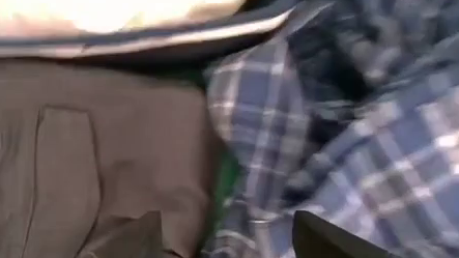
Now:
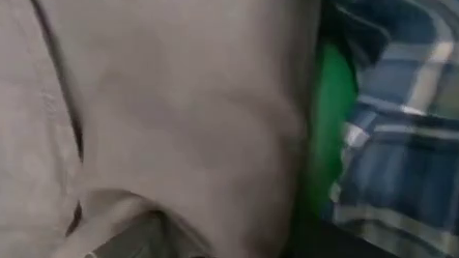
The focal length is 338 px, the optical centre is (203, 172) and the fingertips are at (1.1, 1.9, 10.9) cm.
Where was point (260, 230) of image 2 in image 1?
[188, 238]
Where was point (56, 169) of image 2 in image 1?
[87, 202]
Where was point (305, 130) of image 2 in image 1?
[210, 200]
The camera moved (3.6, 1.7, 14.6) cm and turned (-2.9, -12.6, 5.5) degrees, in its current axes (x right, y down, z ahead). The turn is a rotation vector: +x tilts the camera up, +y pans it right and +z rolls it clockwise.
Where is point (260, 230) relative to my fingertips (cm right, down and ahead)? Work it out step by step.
Same point in image 1: (188, 238)
Lens distortion: small, but the shift is too small to rely on once the turn is undone
Estimated depth ≈ 10.0 cm
Right of the camera = (x - centre x) * depth / focal length = (260 - 203) * 10.0 / 338 = 1.7 cm
Down from the camera = (y - centre y) * depth / focal length = (230 - 172) * 10.0 / 338 = 1.7 cm
Offset = (right, down, depth) - fingertips = (1.7, 1.7, 10.0) - (1.1, 1.9, 10.9) = (0.6, -0.2, -0.9) cm
Would closing now pinch that exact spot? yes
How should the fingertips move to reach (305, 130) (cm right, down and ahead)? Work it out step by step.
Same point in image 1: (210, 200)
Lens distortion: small
Corrected for the turn = (210, 200) rotated by (2.9, 12.6, -5.5) degrees = (288, 179)
Disparity in y = 179 - 130 = 49 px
Pixels from centre = 179 - 172 = 7 px
Depth = (focal length * move down - pixels from centre * move ahead) / disparity = (338 * 1.7 - 7 * 14.6) / 49 = (574.6 - 102.2) / 49 = 472.4 / 49 = 9.6 cm
Right of the camera = (x - centre x) * depth / focal length = (305 - 203) * 9.6 / 338 = 2.9 cm
Down from the camera = (y - centre y) * depth / focal length = (130 - 172) * 9.6 / 338 = -1.2 cm
Offset = (right, down, depth) - fingertips = (2.9, -1.2, 9.6) - (1.1, 1.9, 10.9) = (1.8, -3.1, -1.3) cm
Would closing now pinch that exact spot? no
